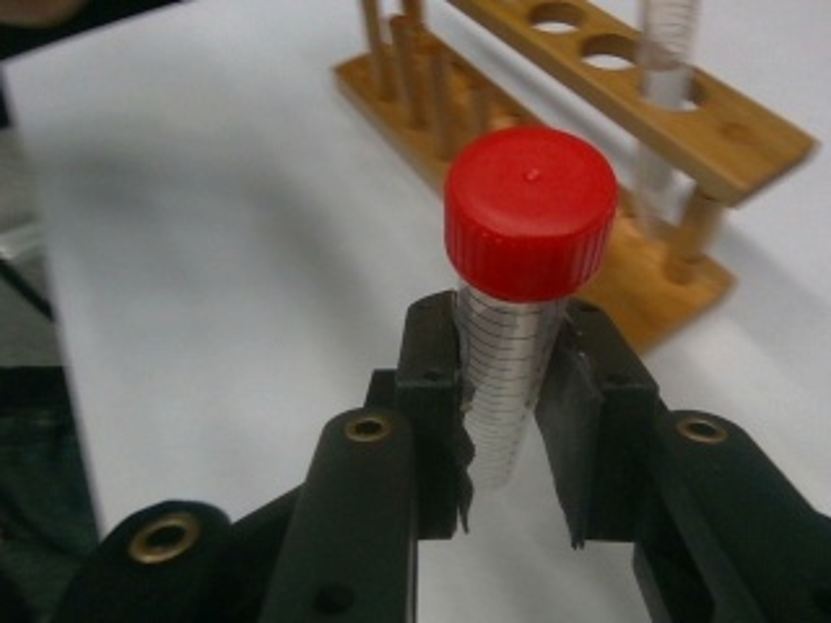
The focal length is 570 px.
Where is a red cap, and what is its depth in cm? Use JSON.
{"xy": [533, 188], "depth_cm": 5.5}
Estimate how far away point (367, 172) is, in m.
0.303
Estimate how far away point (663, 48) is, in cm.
17.5
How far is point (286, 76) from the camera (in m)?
0.355
